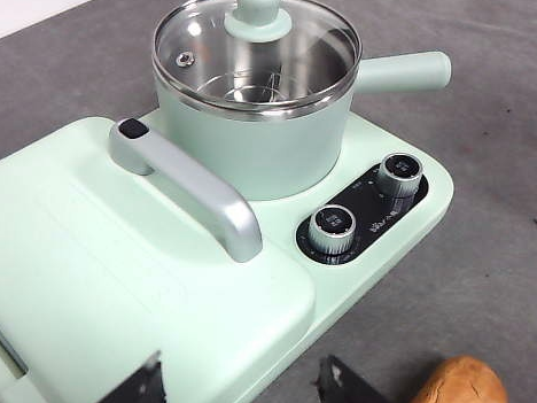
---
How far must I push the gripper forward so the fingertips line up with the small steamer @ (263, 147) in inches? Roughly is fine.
11 inches

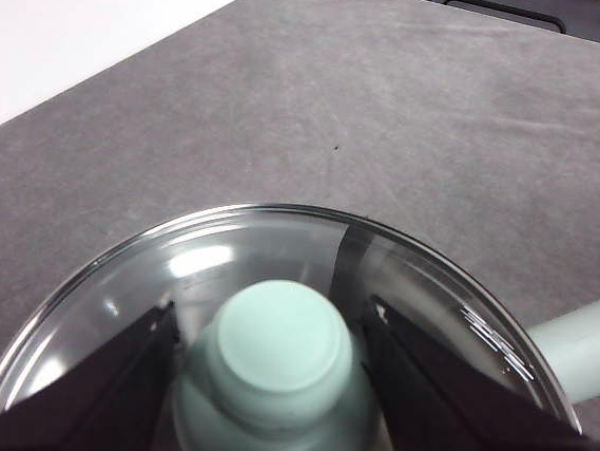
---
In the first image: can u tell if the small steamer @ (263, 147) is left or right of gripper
right

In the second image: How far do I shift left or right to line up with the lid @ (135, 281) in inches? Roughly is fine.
2 inches to the left

